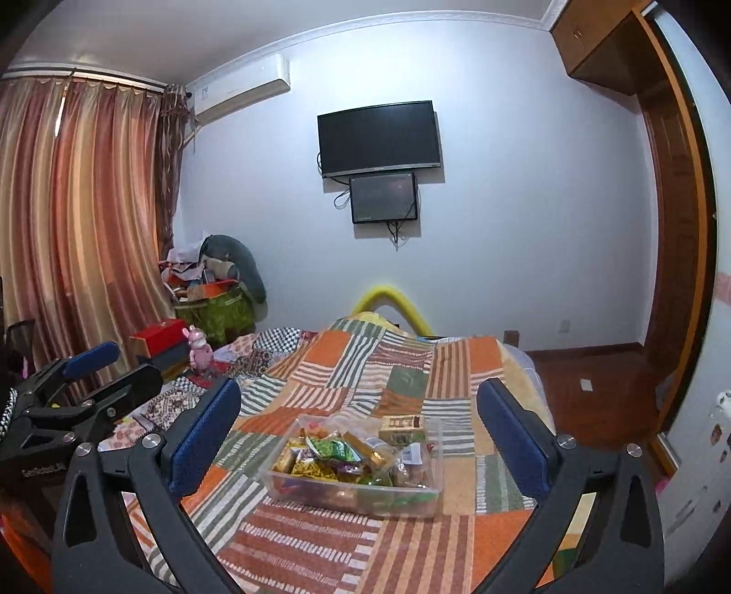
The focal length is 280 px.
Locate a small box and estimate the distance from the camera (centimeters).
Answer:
(402, 427), 40.4 centimeters

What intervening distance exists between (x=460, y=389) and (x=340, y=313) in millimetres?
1288

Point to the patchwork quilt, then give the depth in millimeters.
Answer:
(402,375), 775 millimeters

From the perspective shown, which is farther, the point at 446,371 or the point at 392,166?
the point at 392,166

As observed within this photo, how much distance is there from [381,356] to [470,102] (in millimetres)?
1591

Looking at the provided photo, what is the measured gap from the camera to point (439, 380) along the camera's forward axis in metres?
0.76

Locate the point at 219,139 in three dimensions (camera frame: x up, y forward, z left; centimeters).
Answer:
(128.9, 175.9, 107.6)

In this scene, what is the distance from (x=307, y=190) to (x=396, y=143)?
65.0cm

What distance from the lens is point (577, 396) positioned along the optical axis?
1205 millimetres

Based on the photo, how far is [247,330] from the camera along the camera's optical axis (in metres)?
2.04

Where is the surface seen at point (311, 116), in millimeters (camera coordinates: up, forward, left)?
(1243, 1569, 300)

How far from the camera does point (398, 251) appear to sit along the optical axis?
5.614 ft

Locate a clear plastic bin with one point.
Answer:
(352,496)

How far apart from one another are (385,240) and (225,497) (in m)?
1.58

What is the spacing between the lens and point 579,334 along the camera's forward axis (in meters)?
1.54

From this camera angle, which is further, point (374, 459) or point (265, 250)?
point (265, 250)

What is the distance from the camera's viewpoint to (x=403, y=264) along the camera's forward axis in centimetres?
172.3

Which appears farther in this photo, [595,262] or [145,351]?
[595,262]

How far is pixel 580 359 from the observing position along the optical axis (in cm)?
153.5

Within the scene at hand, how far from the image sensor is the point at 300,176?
1.71 metres
